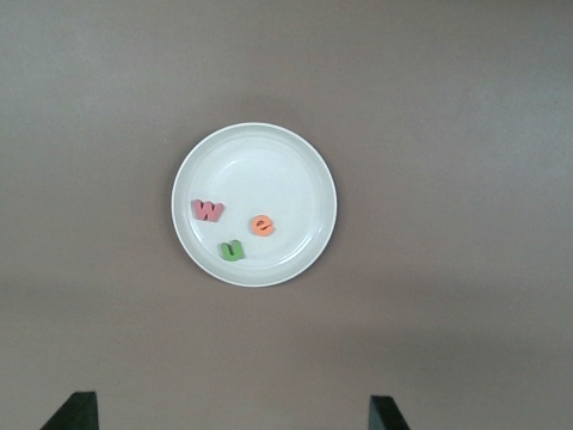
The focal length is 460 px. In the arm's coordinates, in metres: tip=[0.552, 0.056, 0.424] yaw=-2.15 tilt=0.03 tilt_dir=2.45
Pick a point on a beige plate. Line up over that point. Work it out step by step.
Beige plate: pixel (277, 169)
Going straight down, the gripper lands at: (257, 234)
Error right in the picture ≈ 0.026 m
Error up in the picture ≈ 0.081 m
Picture right, in the arm's axes = (cos(yaw), sin(yaw)) = (cos(-2.15), sin(-2.15)) = (-0.547, -0.837)
Picture up, in the arm's axes = (-sin(yaw), cos(yaw)) = (0.837, -0.547)
Move = error right · picture right + error up · picture up = 0.026 · (-0.547, -0.837) + 0.081 · (0.837, -0.547) = (0.054, -0.066) m
Goal = tip + move = (0.552, 0.056) + (0.054, -0.066) = (0.606, -0.010) m
Distance to move = √(0.054² + (-0.066)²) = 0.085 m
Lined up before moving (within 0.02 m)? 0.085 ≥ 0.02, so no
